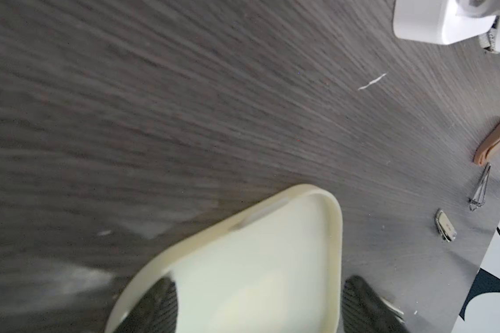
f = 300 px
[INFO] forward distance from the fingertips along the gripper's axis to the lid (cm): 1.9
